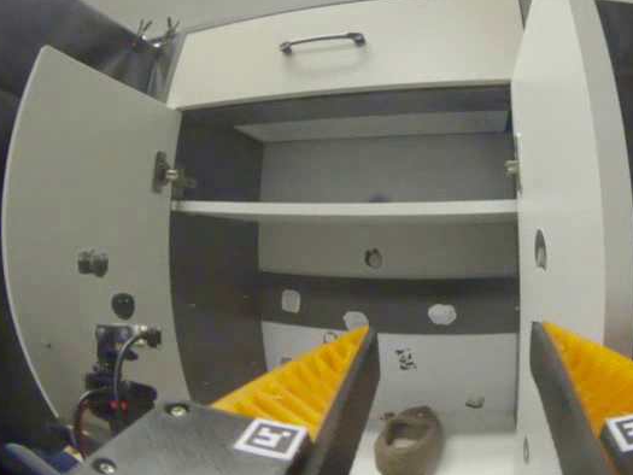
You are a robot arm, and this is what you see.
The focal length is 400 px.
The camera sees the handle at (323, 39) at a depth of 41 centimetres.
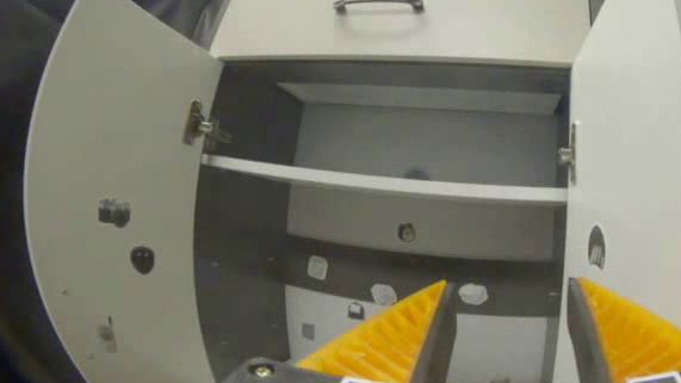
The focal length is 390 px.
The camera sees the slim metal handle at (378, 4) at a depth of 40 centimetres.
